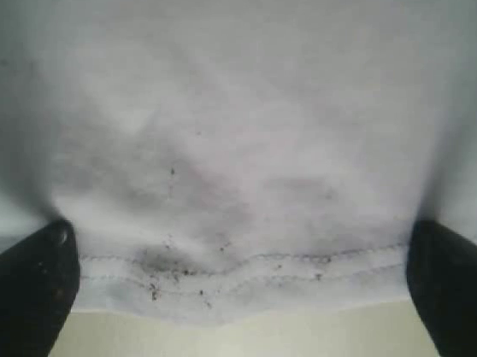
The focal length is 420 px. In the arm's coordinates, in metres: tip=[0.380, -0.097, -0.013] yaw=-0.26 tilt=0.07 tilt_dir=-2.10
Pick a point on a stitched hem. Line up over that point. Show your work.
Stitched hem: at (244, 276)
Going straight down, the gripper lands at: (247, 248)
Offset right in the picture ≈ -0.001 m
Offset up in the picture ≈ -0.009 m
Picture right, in the arm's axes = (cos(yaw), sin(yaw)) = (cos(-0.26), sin(-0.26)) = (0.966, -0.257)
Picture up, in the arm's axes = (-sin(yaw), cos(yaw)) = (0.257, 0.966)
Move = offset right * picture right + offset up * picture up = -0.001 * (0.966, -0.257) + (-0.009) * (0.257, 0.966) = (-0.003, -0.008) m
Target = tip + move = (0.380, -0.097) + (-0.003, -0.008) = (0.377, -0.105) m
Distance to move = sqrt((-0.003)^2 + (-0.008)^2) = 0.009 m
Lined up before the move (within 0.02 m)? 0.009 < 0.02, so yes
